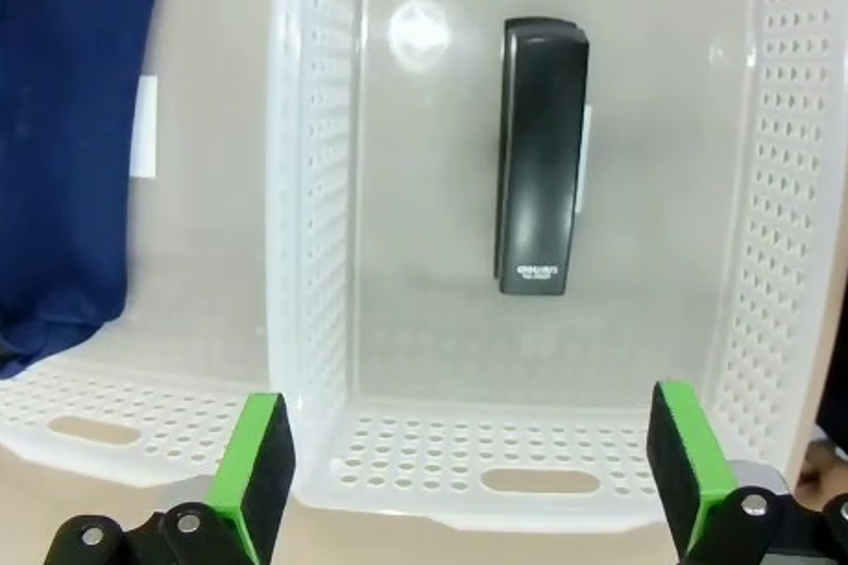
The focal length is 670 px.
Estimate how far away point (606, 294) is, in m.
0.316
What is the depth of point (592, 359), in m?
0.322
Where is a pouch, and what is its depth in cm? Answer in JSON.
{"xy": [41, 126], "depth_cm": 25.2}
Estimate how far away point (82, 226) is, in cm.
28.5
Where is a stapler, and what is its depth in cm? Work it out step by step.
Position in the image: (544, 181)
Edge pixels: (500, 154), (581, 158)
Apparent size = √((581 - 500)² + (158 - 154)²) = 81 px
True size ≈ 3.1 cm
Distance from the camera = focal length × true size / apparent size = 670 × 3.1 / 81 = 25.6 cm
